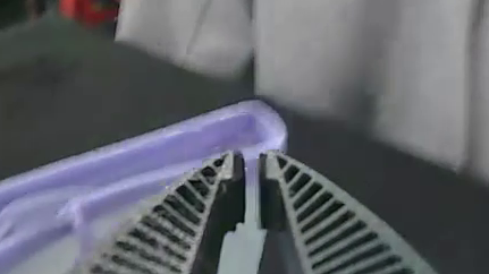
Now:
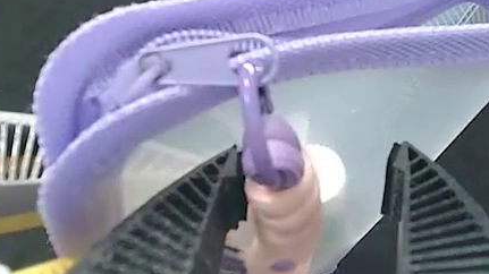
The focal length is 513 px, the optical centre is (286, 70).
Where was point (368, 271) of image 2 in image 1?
out of view
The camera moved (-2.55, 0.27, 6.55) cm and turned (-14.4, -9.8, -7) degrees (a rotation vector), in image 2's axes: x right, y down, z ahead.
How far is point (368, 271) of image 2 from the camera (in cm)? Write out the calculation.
In image 1: out of view, so can't triangulate
Depth ~ 28.0 cm
